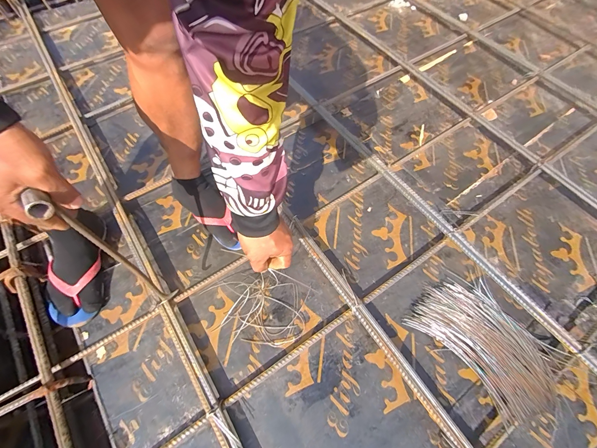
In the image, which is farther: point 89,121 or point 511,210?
point 89,121

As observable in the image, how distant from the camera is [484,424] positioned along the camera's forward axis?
511 mm

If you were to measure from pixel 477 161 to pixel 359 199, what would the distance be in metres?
0.365

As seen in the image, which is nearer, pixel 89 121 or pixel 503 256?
pixel 503 256

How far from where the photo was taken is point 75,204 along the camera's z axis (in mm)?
334

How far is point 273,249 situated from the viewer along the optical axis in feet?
1.347

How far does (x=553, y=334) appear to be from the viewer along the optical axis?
545 mm

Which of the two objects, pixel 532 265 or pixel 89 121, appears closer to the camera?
pixel 532 265

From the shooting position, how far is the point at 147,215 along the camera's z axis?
690 millimetres

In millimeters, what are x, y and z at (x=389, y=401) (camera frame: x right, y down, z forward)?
(164, 320, 520)

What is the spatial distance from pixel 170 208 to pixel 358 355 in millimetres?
534

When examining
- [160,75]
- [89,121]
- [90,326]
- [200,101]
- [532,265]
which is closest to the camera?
[200,101]

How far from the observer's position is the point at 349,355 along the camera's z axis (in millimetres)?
555

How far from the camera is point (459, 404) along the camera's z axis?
0.520 m

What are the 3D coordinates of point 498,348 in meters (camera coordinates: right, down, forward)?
(0.379, 0.236, 0.548)

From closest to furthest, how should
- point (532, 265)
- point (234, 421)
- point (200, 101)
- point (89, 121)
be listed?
point (200, 101), point (234, 421), point (532, 265), point (89, 121)

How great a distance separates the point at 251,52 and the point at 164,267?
20.64 inches

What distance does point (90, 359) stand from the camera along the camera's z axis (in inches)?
20.99

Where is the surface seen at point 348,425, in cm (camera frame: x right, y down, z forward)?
(8.7, 34.9, 50.1)

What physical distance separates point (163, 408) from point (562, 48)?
1615 millimetres

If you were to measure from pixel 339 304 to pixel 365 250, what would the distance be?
0.141m

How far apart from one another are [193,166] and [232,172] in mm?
288

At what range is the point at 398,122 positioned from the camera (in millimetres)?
858
